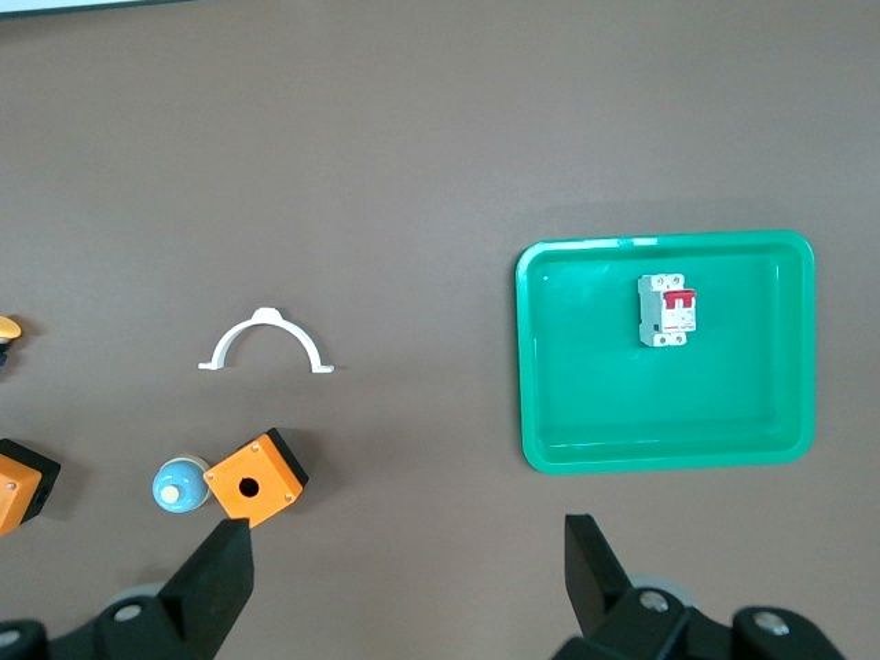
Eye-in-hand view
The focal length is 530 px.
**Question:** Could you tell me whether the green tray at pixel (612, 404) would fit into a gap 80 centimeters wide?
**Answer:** yes

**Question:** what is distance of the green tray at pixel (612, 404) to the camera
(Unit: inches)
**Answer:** ~24.5 inches

